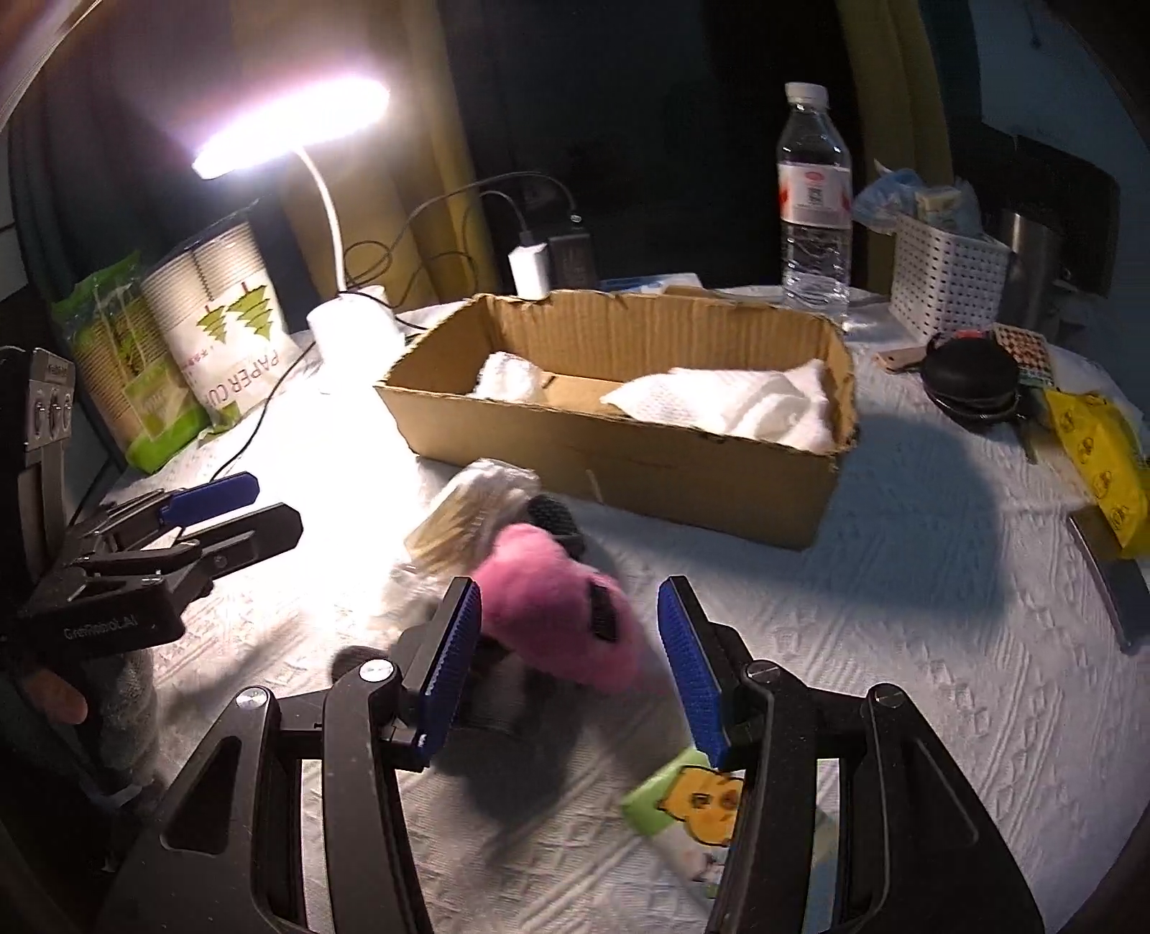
how far apart the cardboard box @ (x=760, y=491) and the pink plush toy @ (x=560, y=614)
(Unit: inches) Answer in a sentence.
Answer:
They're about 3.8in apart.
Let's figure out how wide the pink plush toy @ (x=560, y=614) is. (Unit: inches) Tell me briefly.
Answer:
Maybe 1.5in.
If I'm looking through this camera, how far away is the pink plush toy @ (x=560, y=614) (inches)? Answer in a sentence.
Answer:
It's about 5.2in away.
